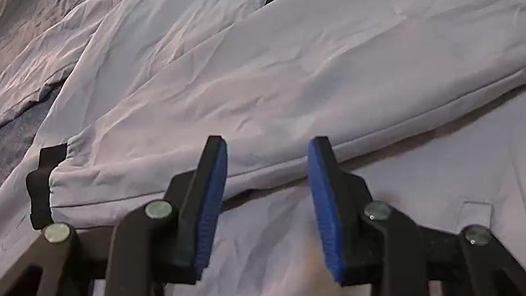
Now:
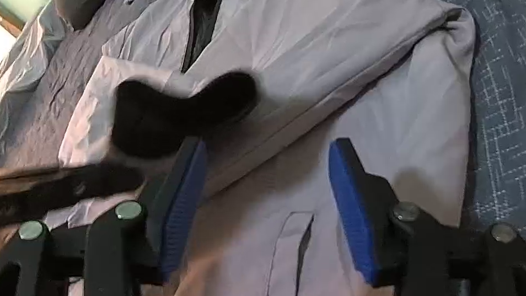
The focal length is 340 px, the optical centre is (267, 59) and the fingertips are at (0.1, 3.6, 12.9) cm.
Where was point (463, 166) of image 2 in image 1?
out of view
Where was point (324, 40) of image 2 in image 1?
[503, 12]
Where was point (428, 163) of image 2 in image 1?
out of view
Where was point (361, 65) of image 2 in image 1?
out of view
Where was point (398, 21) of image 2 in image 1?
out of view
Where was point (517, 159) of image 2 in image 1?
out of view
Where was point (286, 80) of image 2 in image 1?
[453, 43]
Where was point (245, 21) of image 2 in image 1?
out of view
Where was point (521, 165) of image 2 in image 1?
out of view
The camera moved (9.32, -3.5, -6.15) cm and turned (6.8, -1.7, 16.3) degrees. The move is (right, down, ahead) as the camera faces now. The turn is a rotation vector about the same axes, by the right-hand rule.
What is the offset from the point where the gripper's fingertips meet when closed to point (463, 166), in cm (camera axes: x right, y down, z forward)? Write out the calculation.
In image 1: out of view, so can't triangulate
Depth ≈ 12.2 cm
Right of the camera ≈ 8.4 cm
Down from the camera ≈ 4.6 cm
Offset = (right, down, depth) − fingertips = (8.4, 4.6, 12.2) − (0.1, 3.6, 12.9) = (8.3, 1.0, -0.7) cm
If I closed now, would that point be between the fingertips? no
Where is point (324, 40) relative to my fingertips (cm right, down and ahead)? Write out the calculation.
In image 1: (503, 12)
Lens distortion: too large to triangulate
Depth ≈ 22.0 cm
Right of the camera = (x − centre x) × depth / focal length = (324 − 267) × 22.0 / 340 = 3.7 cm
Down from the camera = (y − centre y) × depth / focal length = (40 − 59) × 22.0 / 340 = -1.2 cm
Offset = (right, down, depth) − fingertips = (3.7, -1.2, 22.0) − (0.1, 3.6, 12.9) = (3.6, -4.8, 9.1) cm
If I closed now, would that point be between the fingertips? no
